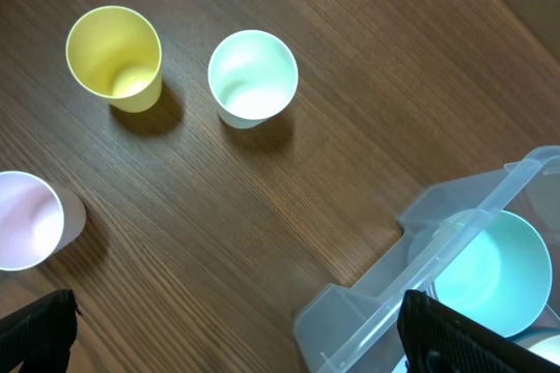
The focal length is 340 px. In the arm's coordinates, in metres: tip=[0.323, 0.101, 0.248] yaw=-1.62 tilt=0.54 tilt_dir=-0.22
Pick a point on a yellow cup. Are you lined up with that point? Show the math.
Yellow cup: at (113, 45)
Where the gripper would land: (213, 237)
Error right in the picture ≈ -0.098 m
Error up in the picture ≈ 0.184 m
Picture right, in the arm's axes = (cos(yaw), sin(yaw)) = (cos(-1.62), sin(-1.62)) = (-0.049, -0.999)
Picture up, in the arm's axes = (-sin(yaw), cos(yaw)) = (0.999, -0.049)
Move = error right × picture right + error up × picture up = -0.098 × (-0.049, -0.999) + 0.184 × (0.999, -0.049) = (0.189, 0.089) m
Target = tip + move = (0.323, 0.101) + (0.189, 0.089) = (0.512, 0.190) m
Length of the move = √(0.189² + 0.089²) = 0.209 m
Lined up (within 0.02 m)? 0.209 ≥ 0.02, so no
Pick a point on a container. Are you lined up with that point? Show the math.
Container: at (346, 335)
Where the gripper would land: (213, 237)
Error right in the picture ≈ 0.096 m
Error up in the picture ≈ -0.063 m
Picture right, in the arm's axes = (cos(yaw), sin(yaw)) = (cos(-1.62), sin(-1.62)) = (-0.049, -0.999)
Picture up, in the arm's axes = (-sin(yaw), cos(yaw)) = (0.999, -0.049)
Move = error right × picture right + error up × picture up = 0.096 × (-0.049, -0.999) + (-0.063) × (0.999, -0.049) = (-0.068, -0.093) m
Target = tip + move = (0.323, 0.101) + (-0.068, -0.093) = (0.255, 0.008) m
Length of the move = √((-0.068)² + (-0.093)²) = 0.115 m
Lined up (within 0.02 m)? 0.115 ≥ 0.02, so no
